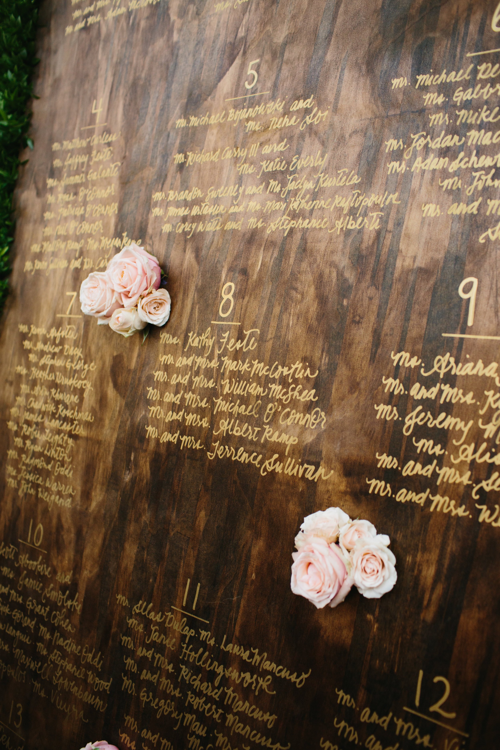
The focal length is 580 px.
> For my lab report, what is the width of the pale pink rose @ 320,573? Round it.
The pale pink rose @ 320,573 is approximately 6 cm in width.
> For my lab report, what is the width of the flower arrangement on wood @ 340,559? Round it.
The flower arrangement on wood @ 340,559 is approximately 10 cm in width.
> How far into the scene is the pale pink rose @ 320,573, counting from the camera? Round it.
From the viewpoint of this photo, the pale pink rose @ 320,573 is 54 cm away.
